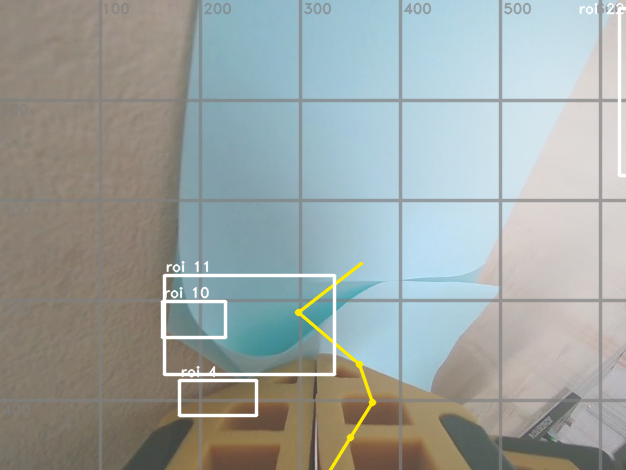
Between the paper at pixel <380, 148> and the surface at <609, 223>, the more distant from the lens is the surface at <609, 223>.
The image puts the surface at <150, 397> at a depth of 68 mm.
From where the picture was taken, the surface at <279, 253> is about 70 mm away.
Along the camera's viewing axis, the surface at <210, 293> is 65 mm out.
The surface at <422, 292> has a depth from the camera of 105 mm.
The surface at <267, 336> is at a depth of 78 mm.
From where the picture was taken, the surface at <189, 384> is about 72 mm away.
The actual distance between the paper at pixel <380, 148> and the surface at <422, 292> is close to 49 mm.
